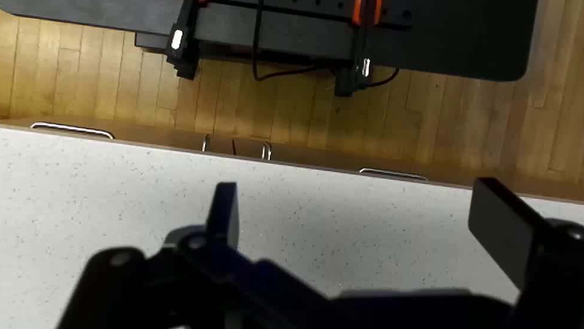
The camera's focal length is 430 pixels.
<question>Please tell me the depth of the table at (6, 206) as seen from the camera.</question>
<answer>Approximately 0.43 m.</answer>
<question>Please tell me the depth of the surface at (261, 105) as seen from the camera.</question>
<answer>Approximately 1.38 m.</answer>
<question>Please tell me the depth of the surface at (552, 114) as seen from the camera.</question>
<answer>Approximately 1.52 m.</answer>
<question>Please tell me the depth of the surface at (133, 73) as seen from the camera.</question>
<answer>Approximately 1.30 m.</answer>
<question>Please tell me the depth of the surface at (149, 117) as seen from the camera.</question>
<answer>Approximately 1.33 m.</answer>
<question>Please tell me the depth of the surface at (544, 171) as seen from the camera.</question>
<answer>Approximately 1.55 m.</answer>
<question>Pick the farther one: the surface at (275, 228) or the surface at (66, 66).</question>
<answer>The surface at (66, 66).</answer>
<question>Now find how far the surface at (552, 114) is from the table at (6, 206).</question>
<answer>Approximately 1.62 m.</answer>
